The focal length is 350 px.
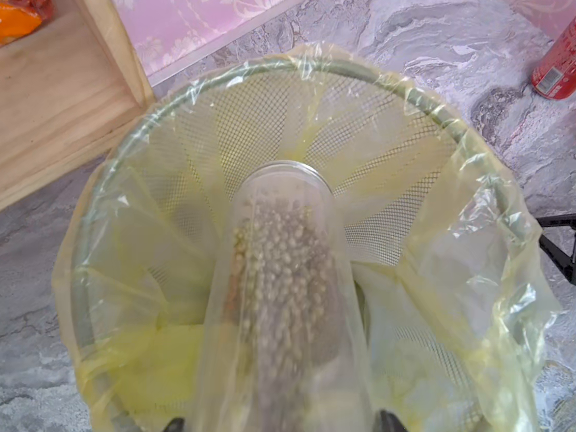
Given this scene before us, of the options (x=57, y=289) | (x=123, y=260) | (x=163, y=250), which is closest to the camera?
(x=57, y=289)

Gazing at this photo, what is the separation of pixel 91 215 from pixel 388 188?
20.4cm

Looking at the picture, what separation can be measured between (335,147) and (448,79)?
409 millimetres

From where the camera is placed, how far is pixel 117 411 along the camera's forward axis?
0.147 m

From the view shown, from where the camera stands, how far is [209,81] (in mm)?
218

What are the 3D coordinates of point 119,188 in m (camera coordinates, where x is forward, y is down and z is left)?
(0.192, -0.014, 0.093)

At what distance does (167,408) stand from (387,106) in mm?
204

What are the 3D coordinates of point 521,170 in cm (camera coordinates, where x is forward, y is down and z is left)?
(51.0, -6.0, -33.5)

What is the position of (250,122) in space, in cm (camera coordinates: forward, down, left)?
(25.0, -6.1, 2.7)

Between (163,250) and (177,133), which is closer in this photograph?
(177,133)

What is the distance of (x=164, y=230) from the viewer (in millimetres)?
243

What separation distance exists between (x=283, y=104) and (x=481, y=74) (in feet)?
1.590

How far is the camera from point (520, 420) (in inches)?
4.98

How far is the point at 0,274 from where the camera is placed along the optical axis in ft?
1.454

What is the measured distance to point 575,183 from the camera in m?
0.504

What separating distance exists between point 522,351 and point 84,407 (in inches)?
17.11

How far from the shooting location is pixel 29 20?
28.3 centimetres

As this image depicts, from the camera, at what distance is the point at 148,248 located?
0.225m

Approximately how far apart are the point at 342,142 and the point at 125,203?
0.505 ft

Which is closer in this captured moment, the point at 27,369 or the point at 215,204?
the point at 215,204

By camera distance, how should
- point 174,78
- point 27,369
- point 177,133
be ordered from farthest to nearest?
point 174,78, point 27,369, point 177,133

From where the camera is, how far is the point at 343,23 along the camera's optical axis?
620mm

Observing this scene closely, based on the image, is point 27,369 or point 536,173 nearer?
point 27,369
